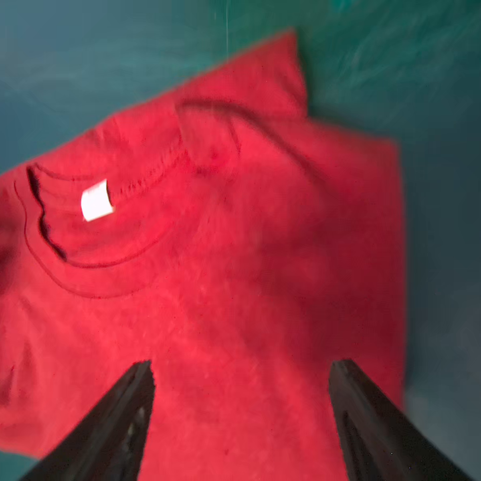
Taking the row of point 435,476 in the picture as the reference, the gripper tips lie above it.
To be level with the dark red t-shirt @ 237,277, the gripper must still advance 0.059 m.
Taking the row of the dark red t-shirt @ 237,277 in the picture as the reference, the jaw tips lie below it.
